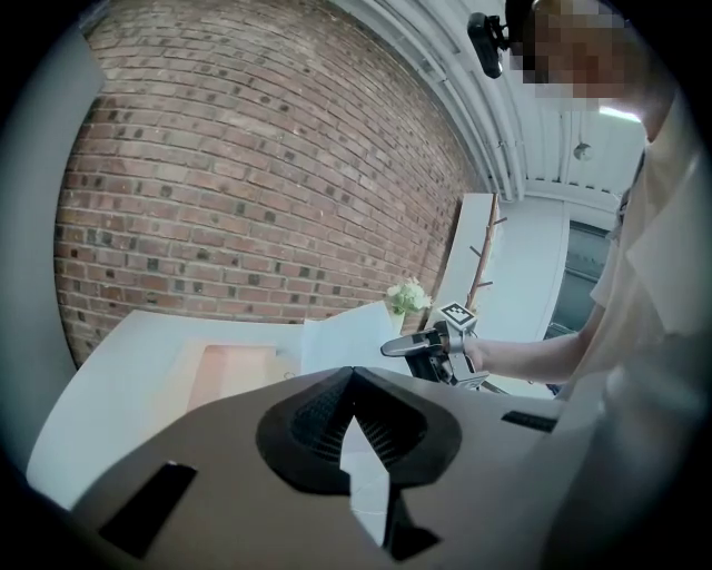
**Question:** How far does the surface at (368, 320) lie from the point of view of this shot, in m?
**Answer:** 0.350

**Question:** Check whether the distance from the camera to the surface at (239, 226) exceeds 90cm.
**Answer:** no

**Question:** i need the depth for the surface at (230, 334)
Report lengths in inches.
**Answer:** 18.6

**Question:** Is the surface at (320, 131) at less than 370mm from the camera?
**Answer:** no

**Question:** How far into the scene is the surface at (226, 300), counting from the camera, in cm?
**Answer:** 52.4

